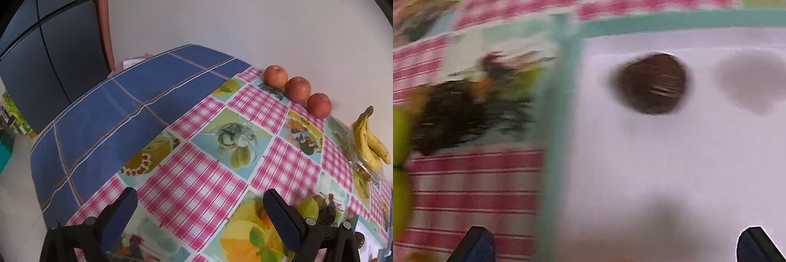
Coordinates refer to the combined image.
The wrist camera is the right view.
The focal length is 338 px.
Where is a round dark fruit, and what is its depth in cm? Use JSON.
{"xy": [653, 84], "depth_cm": 16.7}
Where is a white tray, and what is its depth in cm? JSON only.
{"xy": [753, 20], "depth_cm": 18.5}
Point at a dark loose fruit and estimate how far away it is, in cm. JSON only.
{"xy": [445, 119], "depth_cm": 19.2}
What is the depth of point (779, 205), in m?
0.150
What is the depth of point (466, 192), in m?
0.189
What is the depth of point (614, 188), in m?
0.171
